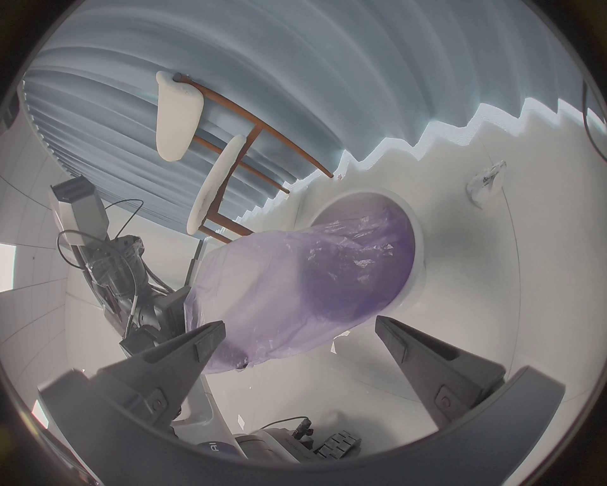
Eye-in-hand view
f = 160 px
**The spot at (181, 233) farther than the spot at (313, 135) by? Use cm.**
226.7 centimetres

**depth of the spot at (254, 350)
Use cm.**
14.2 centimetres

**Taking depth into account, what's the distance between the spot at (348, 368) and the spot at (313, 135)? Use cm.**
81.0 centimetres

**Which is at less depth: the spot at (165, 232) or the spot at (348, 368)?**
the spot at (348, 368)

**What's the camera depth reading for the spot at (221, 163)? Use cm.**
39.3 centimetres

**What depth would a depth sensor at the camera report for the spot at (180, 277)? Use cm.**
287.2 centimetres

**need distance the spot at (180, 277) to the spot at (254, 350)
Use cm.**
374.5 centimetres

